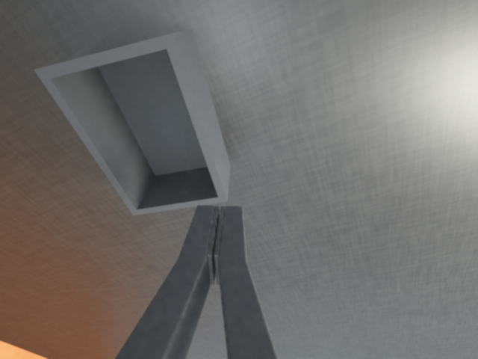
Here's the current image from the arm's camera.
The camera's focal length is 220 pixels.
[request] Tell me whether the spot at pixel 373,90 or the tray located at 147,121 is closer to the end effector's fingertips.
[A] the spot at pixel 373,90 [B] the tray located at 147,121
[reply] [B]
[request] Which way, and how far, should the hand shift sideways to be centered on the spot at pixel 455,156?
[A] 0.167 meters right [B] 0.167 meters left
[reply] [A]
[request] distance from fingertips to the spot at pixel 423,117?
[A] 0.150 meters [B] 0.325 meters
[reply] [A]
